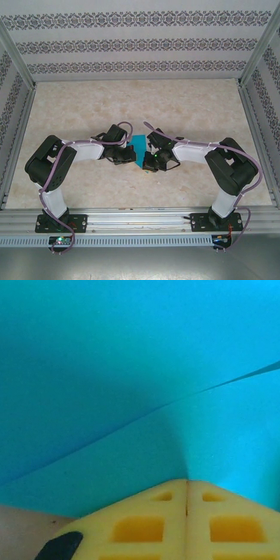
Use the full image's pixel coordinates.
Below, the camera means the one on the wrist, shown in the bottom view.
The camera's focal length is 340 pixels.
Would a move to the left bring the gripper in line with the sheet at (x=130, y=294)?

Yes.

